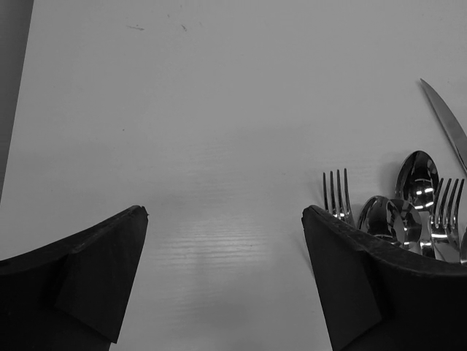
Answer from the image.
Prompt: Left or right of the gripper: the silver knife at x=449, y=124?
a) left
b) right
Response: b

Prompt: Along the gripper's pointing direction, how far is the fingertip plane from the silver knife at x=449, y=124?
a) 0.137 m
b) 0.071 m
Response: a

